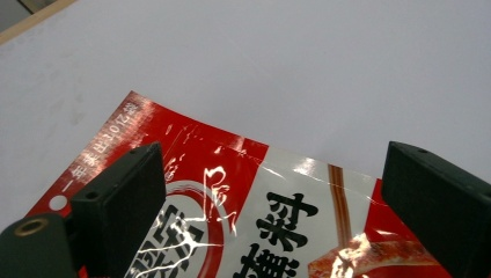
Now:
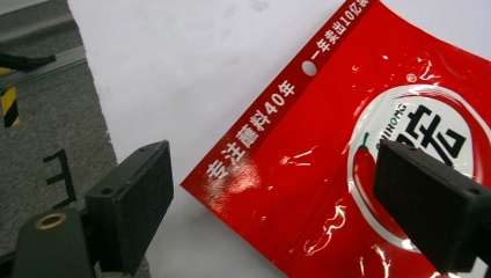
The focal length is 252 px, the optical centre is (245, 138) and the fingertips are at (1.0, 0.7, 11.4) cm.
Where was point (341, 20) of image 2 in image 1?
[104, 137]
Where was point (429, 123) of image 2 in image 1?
[174, 223]
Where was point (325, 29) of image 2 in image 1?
[86, 152]
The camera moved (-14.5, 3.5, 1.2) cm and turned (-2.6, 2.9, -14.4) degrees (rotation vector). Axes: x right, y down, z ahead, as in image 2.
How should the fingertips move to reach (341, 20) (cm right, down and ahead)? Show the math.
Same point in image 1: (104, 137)
Lens distortion: small
Without the rotation = (104, 137) rotated by (2.6, -2.9, 14.4) degrees = (93, 88)
Parallax in x = 93 - 341 = -248 px
Pixels from centre = 93 - 245 = -152 px
Depth = (focal length * move right - pixels from centre * move ahead) / parallax = (252 * (-14.5) - (-152) * 1.2) / (-248) = (-3654 - (-182.4)) / (-248) = -3471.6 / (-248) = 14.0 cm
Right of the camera = (x - centre x) * depth / focal length = (341 - 245) * 14.0 / 252 = 5.3 cm
Down from the camera = (y - centre y) * depth / focal length = (20 - 138) * 14.0 / 252 = -6.6 cm
Offset = (right, down, depth) - fingertips = (5.3, -6.6, 14.0) - (1.0, 0.7, 11.4) = (4.3, -7.3, 2.6) cm
If I closed now, would that point be between the fingertips? no
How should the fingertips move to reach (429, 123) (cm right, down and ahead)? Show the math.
Same point in image 1: (174, 223)
Lens distortion: small
Without the rotation = (174, 223) rotated by (2.6, -2.9, 14.4) degrees = (143, 190)
Parallax in x = 143 - 429 = -286 px
Pixels from centre = 143 - 245 = -102 px
Depth = (focal length * move right - pixels from centre * move ahead) / parallax = (252 * (-14.5) - (-102) * 1.2) / (-286) = (-3654 - (-122.4)) / (-286) = -3531.6 / (-286) = 12.3 cm
Right of the camera = (x - centre x) * depth / focal length = (429 - 245) * 12.3 / 252 = 9.0 cm
Down from the camera = (y - centre y) * depth / focal length = (123 - 138) * 12.3 / 252 = -0.7 cm
Offset = (right, down, depth) - fingertips = (9.0, -0.7, 12.3) - (1.0, 0.7, 11.4) = (8.0, -1.4, 0.9) cm
If I closed now, would that point be between the fingertips? no
